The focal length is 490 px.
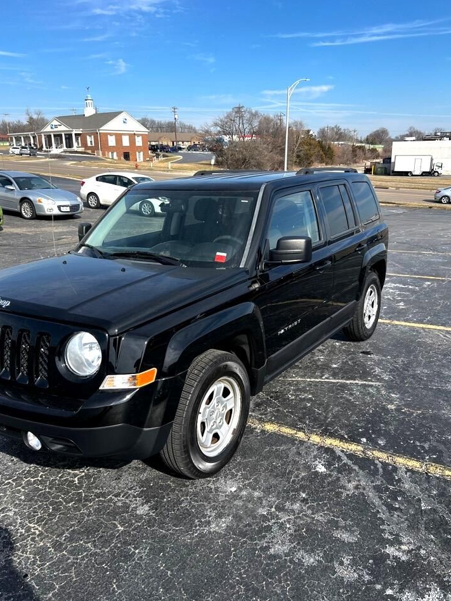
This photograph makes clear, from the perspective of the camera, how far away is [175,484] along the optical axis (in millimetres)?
3210

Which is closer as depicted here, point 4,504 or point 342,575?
point 342,575

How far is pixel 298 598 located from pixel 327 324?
267 cm

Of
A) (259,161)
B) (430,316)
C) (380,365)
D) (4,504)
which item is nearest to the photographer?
(4,504)

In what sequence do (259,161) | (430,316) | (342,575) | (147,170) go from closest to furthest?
(342,575) < (430,316) < (147,170) < (259,161)

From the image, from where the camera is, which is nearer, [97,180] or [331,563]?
[331,563]

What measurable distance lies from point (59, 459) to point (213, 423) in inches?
46.2

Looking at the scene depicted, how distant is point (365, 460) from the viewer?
3.46 metres

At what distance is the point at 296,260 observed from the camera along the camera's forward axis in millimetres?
3532

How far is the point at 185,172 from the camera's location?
50.4m

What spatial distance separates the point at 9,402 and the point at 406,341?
4636 mm

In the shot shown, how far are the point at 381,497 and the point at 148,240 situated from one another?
2.53m

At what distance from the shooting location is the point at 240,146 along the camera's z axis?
195 feet

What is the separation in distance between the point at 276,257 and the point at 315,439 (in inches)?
55.4

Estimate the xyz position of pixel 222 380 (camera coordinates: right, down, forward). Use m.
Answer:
(-0.02, 0.53, 3.23)

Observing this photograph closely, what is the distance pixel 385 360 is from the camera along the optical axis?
5.34 m

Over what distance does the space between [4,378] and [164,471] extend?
1.22 meters

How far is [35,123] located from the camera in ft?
33.6

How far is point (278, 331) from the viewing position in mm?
3781

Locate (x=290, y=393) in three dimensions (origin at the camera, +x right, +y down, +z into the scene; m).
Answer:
(0.59, 0.85, 4.52)

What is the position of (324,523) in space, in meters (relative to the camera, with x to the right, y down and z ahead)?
(0.57, 1.29, 2.85)

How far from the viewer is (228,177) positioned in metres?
4.48
